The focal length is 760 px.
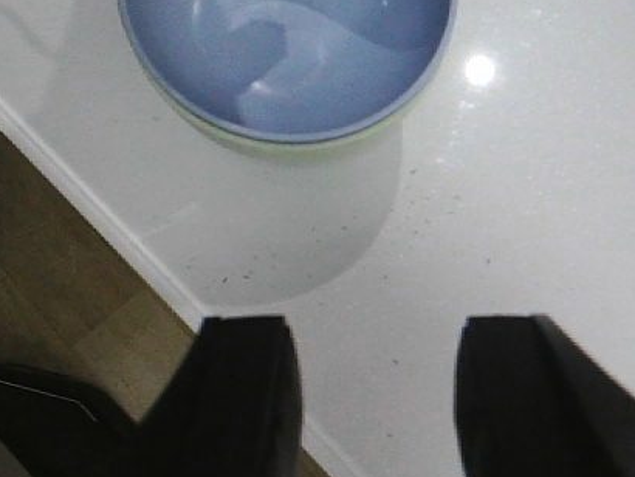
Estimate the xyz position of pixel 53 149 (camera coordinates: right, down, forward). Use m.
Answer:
(-0.120, -0.041, 0.355)

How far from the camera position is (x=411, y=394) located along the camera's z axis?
0.322 m

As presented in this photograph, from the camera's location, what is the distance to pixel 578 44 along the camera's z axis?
0.377 metres

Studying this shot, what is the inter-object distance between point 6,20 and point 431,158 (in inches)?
8.53

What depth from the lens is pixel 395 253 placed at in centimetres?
34.0

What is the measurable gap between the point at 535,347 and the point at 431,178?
9.85 inches

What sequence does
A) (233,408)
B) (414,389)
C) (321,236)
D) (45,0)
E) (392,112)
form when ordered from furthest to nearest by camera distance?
(45,0) > (321,236) > (414,389) > (392,112) > (233,408)

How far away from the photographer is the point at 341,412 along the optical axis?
1.047ft

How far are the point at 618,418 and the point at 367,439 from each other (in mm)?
238

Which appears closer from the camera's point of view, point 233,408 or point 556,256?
point 233,408

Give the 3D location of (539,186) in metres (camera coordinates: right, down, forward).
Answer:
(0.104, -0.024, 0.351)

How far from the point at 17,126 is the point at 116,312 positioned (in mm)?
733

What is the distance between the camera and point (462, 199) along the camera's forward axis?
1.145ft

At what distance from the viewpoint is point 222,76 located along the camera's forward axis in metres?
0.340

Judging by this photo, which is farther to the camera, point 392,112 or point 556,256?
point 556,256

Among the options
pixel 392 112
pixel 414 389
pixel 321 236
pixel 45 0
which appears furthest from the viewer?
pixel 45 0

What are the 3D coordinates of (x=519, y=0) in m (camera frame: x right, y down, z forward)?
(0.105, -0.124, 0.385)

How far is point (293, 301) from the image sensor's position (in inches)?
13.12

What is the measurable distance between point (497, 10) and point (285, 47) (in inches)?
4.58

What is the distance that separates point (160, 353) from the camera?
104.7 centimetres

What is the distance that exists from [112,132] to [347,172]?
11.1 cm

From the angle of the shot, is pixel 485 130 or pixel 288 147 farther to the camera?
pixel 485 130

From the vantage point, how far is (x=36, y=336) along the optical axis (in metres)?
1.054
